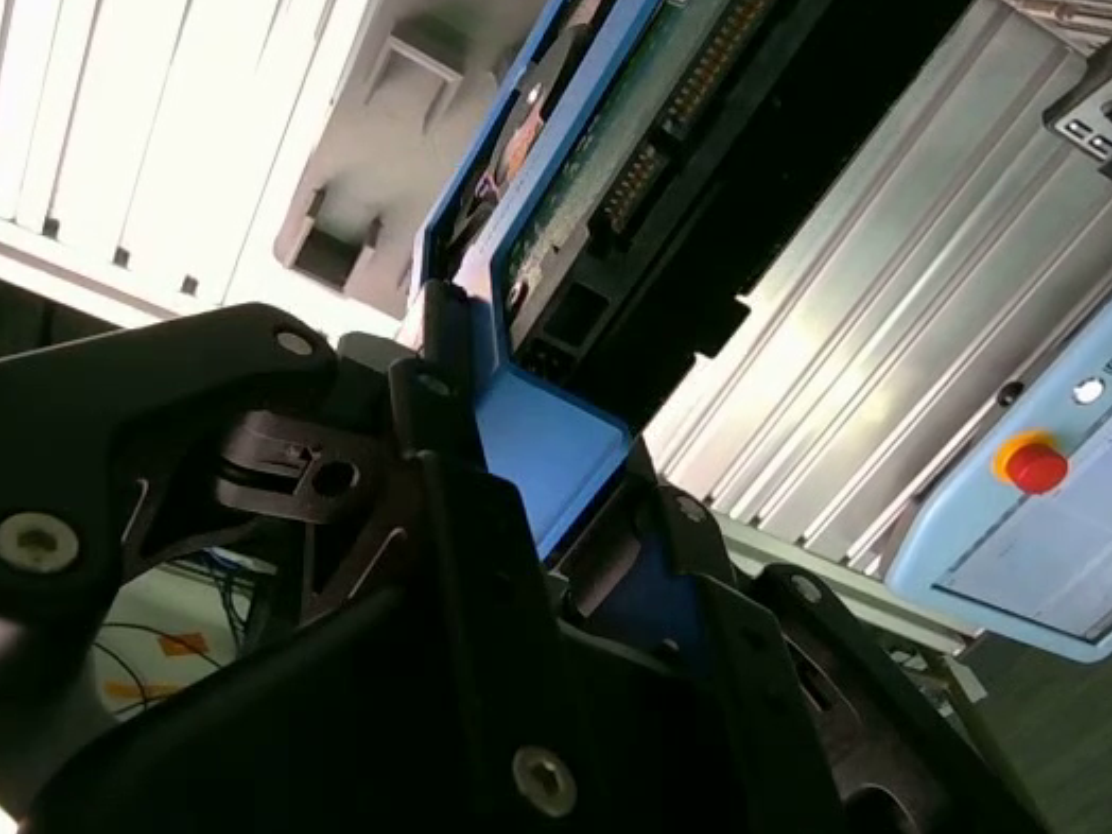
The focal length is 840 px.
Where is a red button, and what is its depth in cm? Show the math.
Pixel: (1032, 467)
Endpoints: (1017, 487), (1053, 451)
Apparent size = √((1053 - 1017)² + (487 - 451)²) = 51 px
Real size ≈ 2.7 cm
Depth = focal length × real size / apparent size = 840 × 2.7 / 51 = 44.5 cm
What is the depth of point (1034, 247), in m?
0.47
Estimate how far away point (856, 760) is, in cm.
10.5
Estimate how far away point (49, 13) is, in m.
0.41
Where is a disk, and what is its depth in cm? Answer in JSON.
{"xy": [661, 122], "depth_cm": 11.8}
